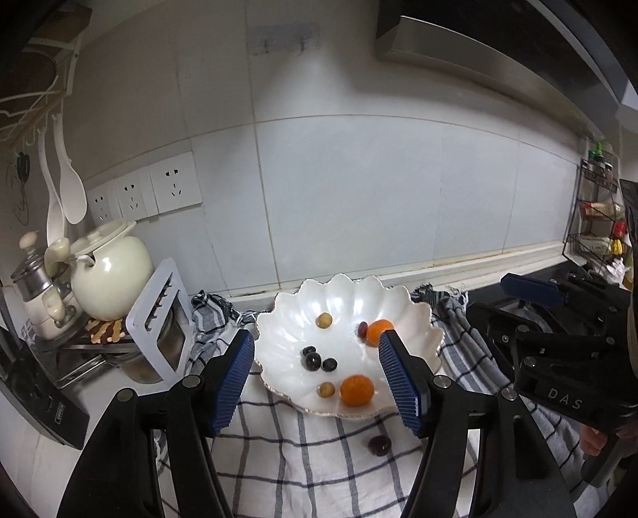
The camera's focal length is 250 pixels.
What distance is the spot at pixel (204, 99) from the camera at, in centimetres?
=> About 28.5 centimetres.
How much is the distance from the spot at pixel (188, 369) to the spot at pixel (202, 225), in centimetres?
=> About 24.7 centimetres.
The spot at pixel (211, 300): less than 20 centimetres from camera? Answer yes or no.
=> No.
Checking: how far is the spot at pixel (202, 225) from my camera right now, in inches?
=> About 15.5 inches.
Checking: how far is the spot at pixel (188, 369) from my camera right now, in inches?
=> About 13.3 inches.
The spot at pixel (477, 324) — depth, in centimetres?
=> About 13.3 centimetres.
